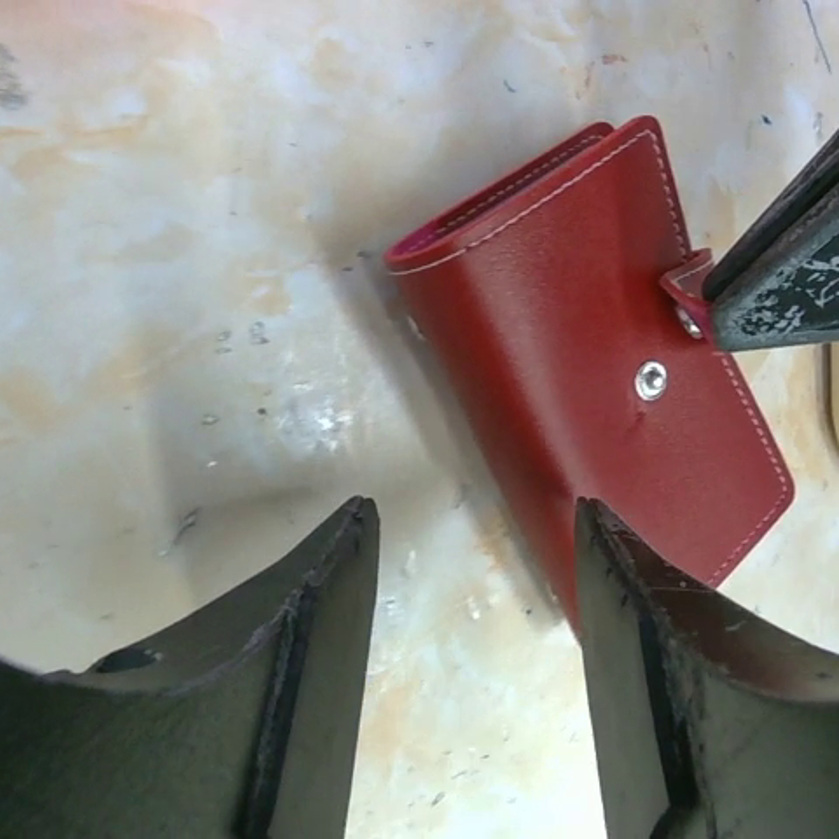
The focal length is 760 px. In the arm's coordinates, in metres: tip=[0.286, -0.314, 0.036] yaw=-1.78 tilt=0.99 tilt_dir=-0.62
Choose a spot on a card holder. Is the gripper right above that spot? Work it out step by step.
Card holder: at (546, 271)
Going straight down, the gripper lands at: (418, 506)
Error right in the picture ~ 0.010 m
Error up in the picture ~ 0.047 m
Picture right, in the arm's axes = (cos(yaw), sin(yaw)) = (cos(-1.78), sin(-1.78)) = (-0.208, -0.978)
Picture up, in the arm's axes = (-sin(yaw), cos(yaw)) = (0.978, -0.208)
Move = error right * picture right + error up * picture up = 0.010 * (-0.208, -0.978) + 0.047 * (0.978, -0.208) = (0.044, -0.020) m
New position = tip + move = (0.286, -0.314) + (0.044, -0.020) = (0.330, -0.334) m
Distance to move = sqrt(0.044**2 + (-0.020)**2) = 0.048 m
Lined up (within 0.02 m)? 0.048 >= 0.02, so no
